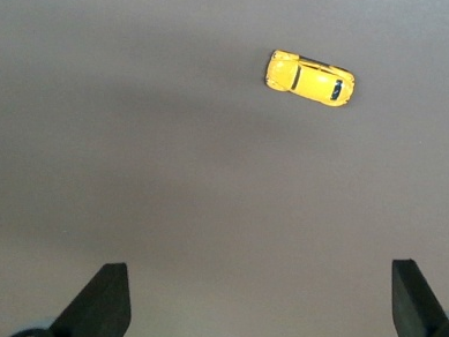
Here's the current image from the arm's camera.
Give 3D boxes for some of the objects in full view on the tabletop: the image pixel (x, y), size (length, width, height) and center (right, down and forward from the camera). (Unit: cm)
- yellow toy car: [320, 82], [10.2, 4.5, 4.4], [10.2, -10.7, 51.5] cm

